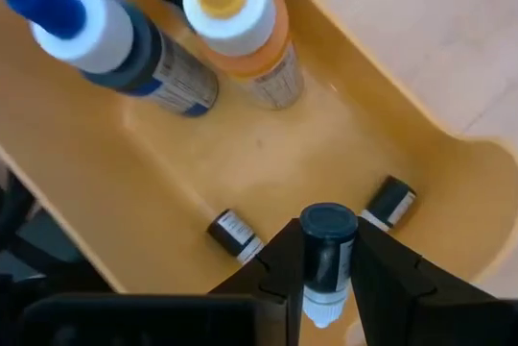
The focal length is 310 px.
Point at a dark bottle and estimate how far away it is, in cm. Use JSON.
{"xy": [325, 252], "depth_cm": 8.7}
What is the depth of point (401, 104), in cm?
14.1
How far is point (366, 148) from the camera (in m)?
0.185
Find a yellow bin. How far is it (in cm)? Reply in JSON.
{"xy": [458, 192], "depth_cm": 14.2}
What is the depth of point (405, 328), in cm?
5.9
